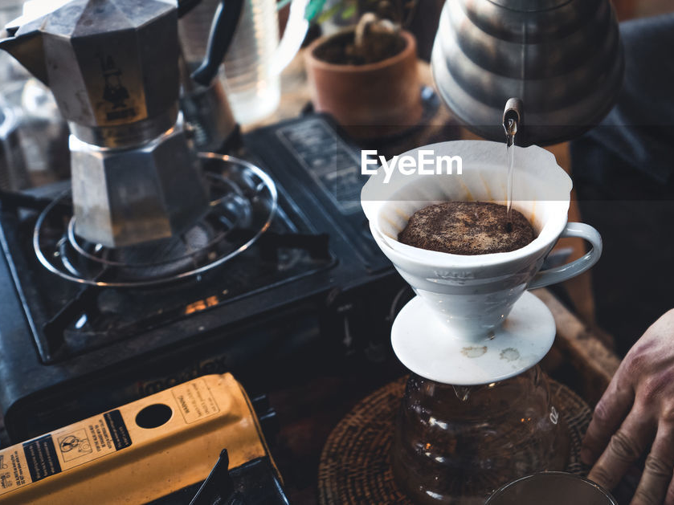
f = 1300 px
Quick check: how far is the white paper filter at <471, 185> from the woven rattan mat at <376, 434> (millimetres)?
Estimated: 191 mm.

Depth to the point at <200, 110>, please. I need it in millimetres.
I'd estimate 1005 mm.

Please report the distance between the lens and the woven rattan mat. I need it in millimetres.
Estimated at 830 mm.

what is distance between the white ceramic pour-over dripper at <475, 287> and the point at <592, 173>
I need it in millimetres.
approx 343 mm

